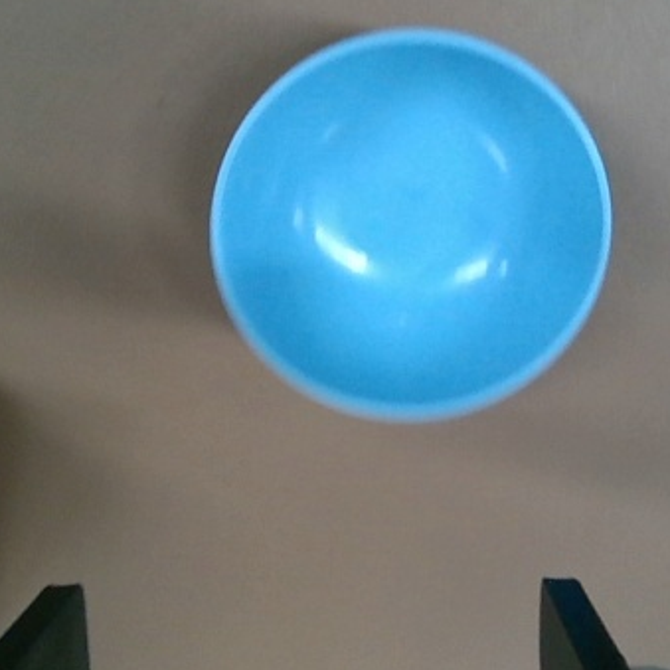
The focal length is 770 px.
Q1. Compute the depth of the blue bowl in camera coordinates. In inches, please.
A1. 12.0

Q2. Confirm or deny: the blue bowl is wider than 7 inches. (Y/N)
A2. N

